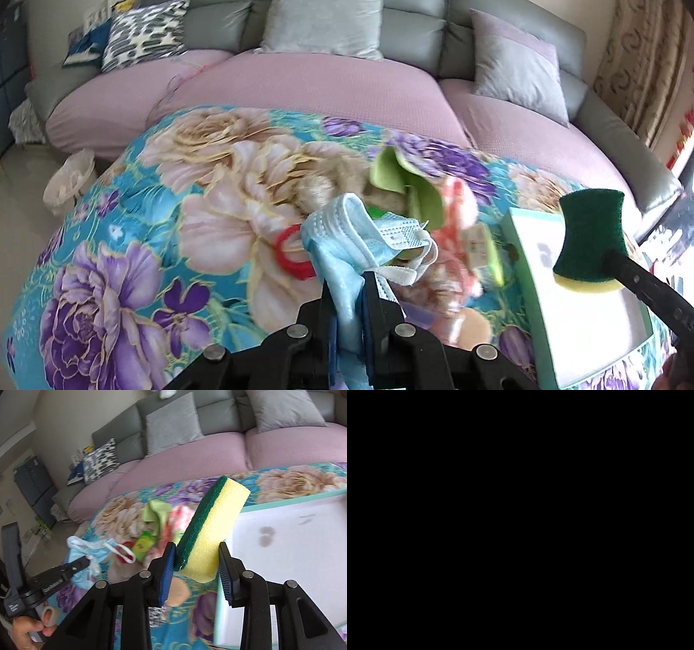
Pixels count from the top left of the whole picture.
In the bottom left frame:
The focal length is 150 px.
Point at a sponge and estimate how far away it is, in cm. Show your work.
Pixel: (213, 529)
Endpoints: (188, 577), (229, 477)
Span in pixels = √((229 − 188)² + (577 − 477)²) = 108 px
Physical span ≈ 8.7 cm
Distance = focal length × physical span ÷ span in pixels = 150 × 8.7 ÷ 108 = 12.1 cm
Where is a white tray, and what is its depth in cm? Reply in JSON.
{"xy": [314, 554], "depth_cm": 17.0}
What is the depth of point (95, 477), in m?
1.087
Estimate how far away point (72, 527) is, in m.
2.071
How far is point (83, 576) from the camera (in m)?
0.182
